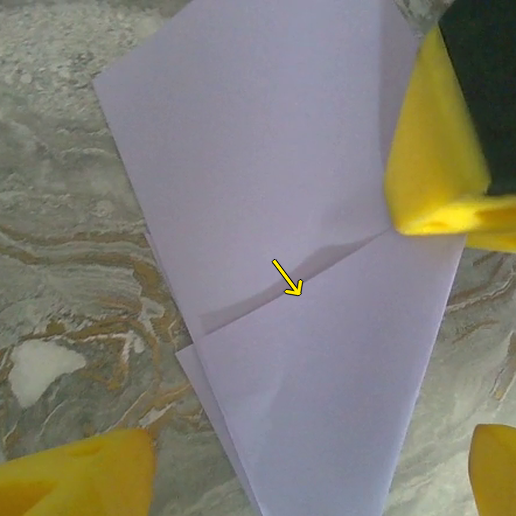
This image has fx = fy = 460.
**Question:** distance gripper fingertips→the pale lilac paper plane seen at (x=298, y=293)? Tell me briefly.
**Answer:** The pale lilac paper plane seen at (x=298, y=293) sits 0.066 m from the gripper's fingertips.

